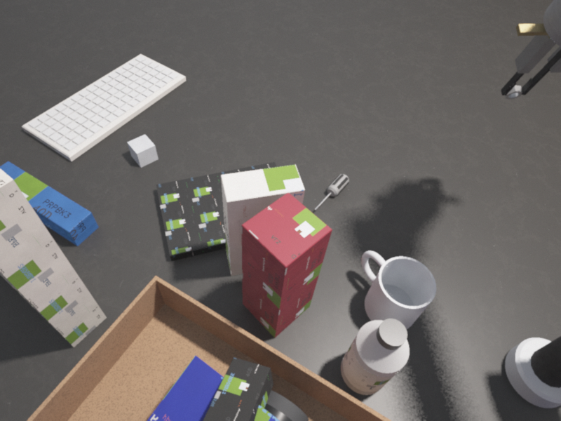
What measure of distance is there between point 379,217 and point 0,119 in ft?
2.394

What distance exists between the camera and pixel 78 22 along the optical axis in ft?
3.307

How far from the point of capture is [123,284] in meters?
0.606

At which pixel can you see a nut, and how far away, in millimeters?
(514, 92), 585 millimeters

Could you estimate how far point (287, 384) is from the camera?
535 mm

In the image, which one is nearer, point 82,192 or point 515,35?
point 82,192

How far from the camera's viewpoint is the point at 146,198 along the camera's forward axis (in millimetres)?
702

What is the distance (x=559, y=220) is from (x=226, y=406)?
2.149 feet

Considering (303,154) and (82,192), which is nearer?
(82,192)

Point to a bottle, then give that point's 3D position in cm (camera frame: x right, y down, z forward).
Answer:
(375, 356), at (10.4, 15.9, 45.5)

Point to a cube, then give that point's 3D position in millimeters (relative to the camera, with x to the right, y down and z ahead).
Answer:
(142, 150), at (-239, -104, 720)

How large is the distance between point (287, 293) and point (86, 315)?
26.4 centimetres

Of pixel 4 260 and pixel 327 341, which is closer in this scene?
pixel 4 260

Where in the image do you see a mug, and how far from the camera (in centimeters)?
[400,286], 62.5 centimeters

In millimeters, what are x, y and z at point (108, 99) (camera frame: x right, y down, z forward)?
(-340, -219, 821)

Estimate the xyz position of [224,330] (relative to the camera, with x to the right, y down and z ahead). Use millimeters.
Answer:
(-70, 151, 526)

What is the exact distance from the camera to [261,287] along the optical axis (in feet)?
1.638

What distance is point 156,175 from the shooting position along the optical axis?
2.406 ft

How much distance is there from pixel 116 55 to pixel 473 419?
0.961 metres

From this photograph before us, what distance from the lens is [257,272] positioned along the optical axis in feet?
1.589

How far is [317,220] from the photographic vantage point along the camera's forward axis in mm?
450
